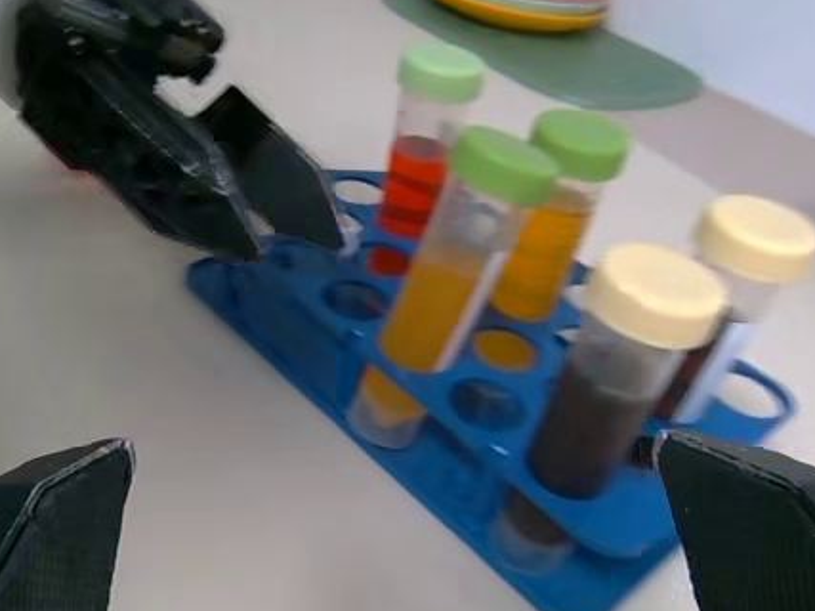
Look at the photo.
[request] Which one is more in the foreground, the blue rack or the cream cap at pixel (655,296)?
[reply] The cream cap.
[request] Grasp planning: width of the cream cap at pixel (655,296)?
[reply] 0.03 meters.
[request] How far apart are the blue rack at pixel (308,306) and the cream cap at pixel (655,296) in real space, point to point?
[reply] 0.13 meters.
